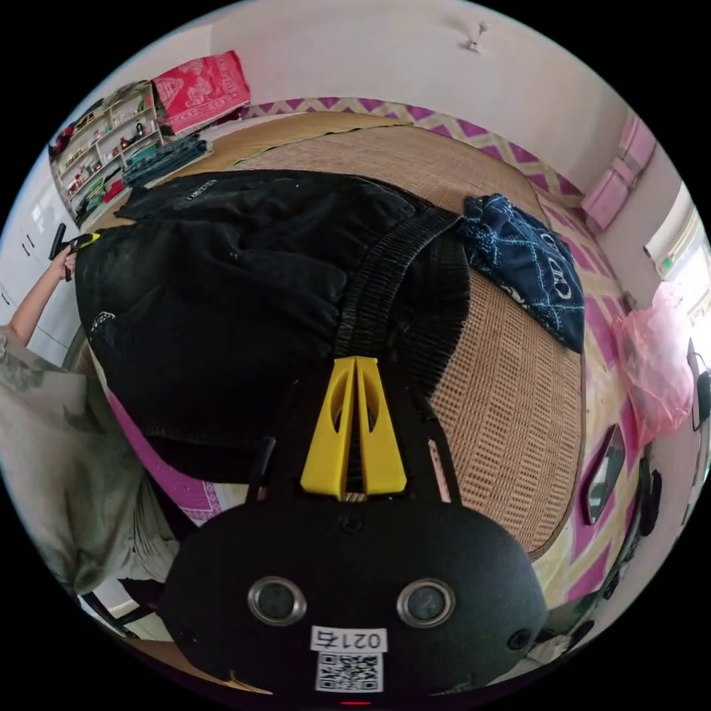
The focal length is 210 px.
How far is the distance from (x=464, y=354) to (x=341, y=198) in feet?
1.186

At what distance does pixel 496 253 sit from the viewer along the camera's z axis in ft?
0.952

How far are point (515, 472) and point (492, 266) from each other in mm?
325

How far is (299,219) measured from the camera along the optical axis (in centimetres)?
30.2

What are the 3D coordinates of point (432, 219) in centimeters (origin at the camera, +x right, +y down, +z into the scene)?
(13.4, -25.8, 31.8)

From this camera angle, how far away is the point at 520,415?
0.242m

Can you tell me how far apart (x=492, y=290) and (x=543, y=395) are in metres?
0.200

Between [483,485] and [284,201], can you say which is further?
[284,201]

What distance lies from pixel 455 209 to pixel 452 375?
17.39 inches

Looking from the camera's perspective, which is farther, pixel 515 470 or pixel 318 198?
pixel 318 198

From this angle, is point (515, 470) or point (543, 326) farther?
point (543, 326)

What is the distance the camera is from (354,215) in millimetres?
316

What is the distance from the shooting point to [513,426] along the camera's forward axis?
23.6 centimetres

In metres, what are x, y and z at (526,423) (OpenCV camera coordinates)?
(0.242, 0.087, 0.238)

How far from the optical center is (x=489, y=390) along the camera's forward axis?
9.91 inches

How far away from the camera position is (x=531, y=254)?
0.305 meters

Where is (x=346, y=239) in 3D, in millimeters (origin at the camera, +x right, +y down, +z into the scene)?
(-19, -185, 288)

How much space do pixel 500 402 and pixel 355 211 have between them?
0.385 meters

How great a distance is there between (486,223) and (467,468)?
1.389ft

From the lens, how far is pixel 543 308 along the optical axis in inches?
11.52

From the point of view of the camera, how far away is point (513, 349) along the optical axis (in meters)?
0.282
